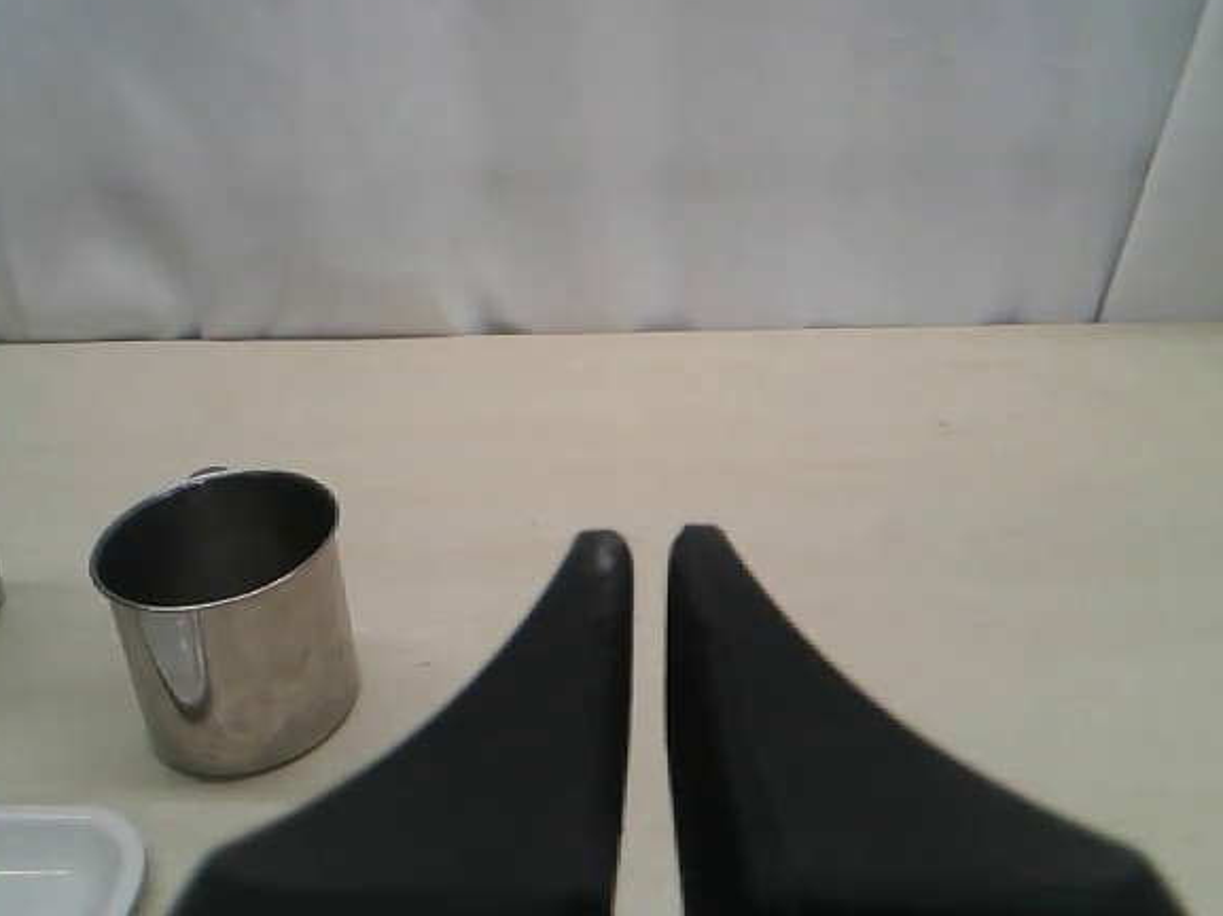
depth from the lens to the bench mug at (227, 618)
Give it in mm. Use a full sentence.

The z-distance from the camera to the bench mug at (227, 618) is 343mm.

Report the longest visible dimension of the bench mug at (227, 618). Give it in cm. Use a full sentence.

The span of the bench mug at (227, 618) along its longest direction is 11.4cm.

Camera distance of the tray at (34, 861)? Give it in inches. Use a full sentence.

Measured from the camera, the tray at (34, 861) is 13.5in away.

